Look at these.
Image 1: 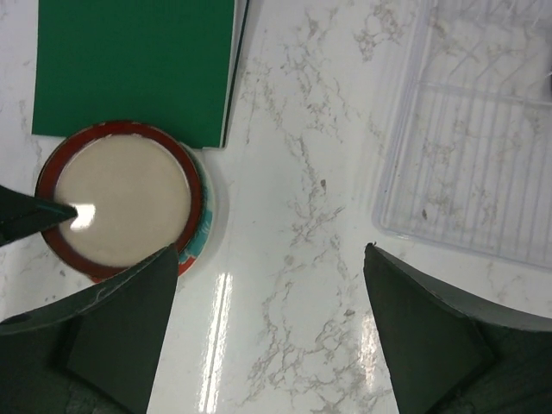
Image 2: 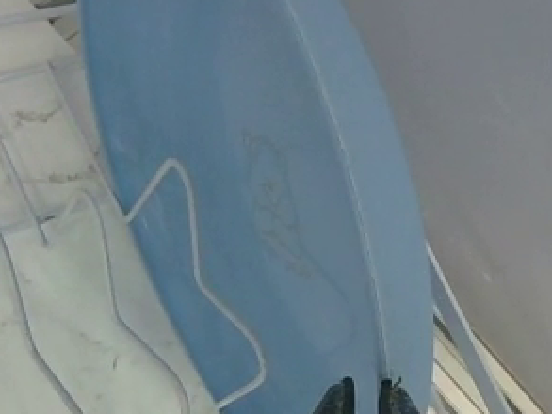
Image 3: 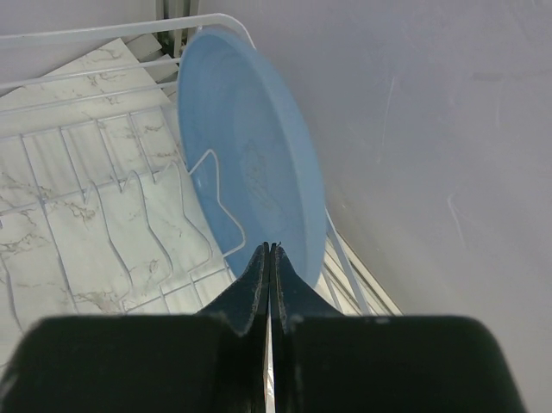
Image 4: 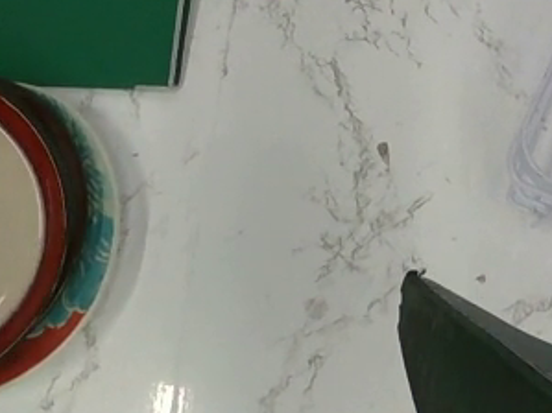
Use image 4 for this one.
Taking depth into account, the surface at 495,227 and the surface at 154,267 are 8.3 inches apart.
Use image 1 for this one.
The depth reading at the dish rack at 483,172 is 16.1 inches.
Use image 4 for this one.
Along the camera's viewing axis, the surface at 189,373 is 17.4 inches out.
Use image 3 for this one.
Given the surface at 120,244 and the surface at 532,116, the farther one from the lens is the surface at 120,244.
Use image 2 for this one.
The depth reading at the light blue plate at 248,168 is 9.7 inches.
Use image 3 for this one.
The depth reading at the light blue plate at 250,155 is 9.6 inches.
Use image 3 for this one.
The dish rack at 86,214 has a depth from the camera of 11.8 inches.
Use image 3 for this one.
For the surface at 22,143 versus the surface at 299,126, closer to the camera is the surface at 299,126.
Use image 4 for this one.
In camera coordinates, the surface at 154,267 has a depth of 18.2 inches.
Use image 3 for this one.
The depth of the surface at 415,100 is 8.5 inches.
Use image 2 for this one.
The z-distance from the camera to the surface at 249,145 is 9.5 inches.
